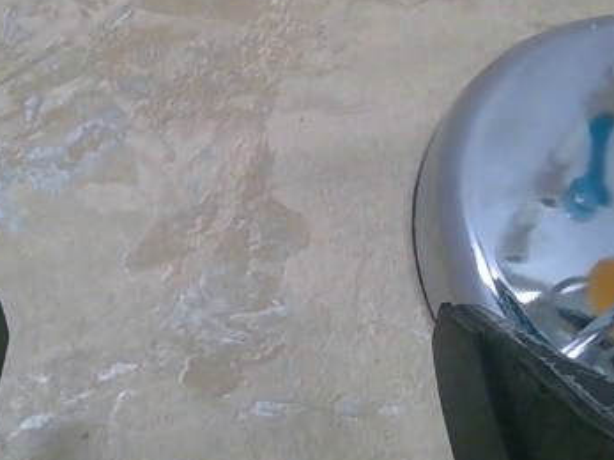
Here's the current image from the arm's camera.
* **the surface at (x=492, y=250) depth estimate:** 18.7cm
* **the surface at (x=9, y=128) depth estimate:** 21.3cm
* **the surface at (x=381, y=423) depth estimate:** 18.4cm
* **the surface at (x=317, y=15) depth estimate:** 24.4cm
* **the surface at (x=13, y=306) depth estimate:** 18.8cm
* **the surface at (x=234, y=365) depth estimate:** 18.7cm
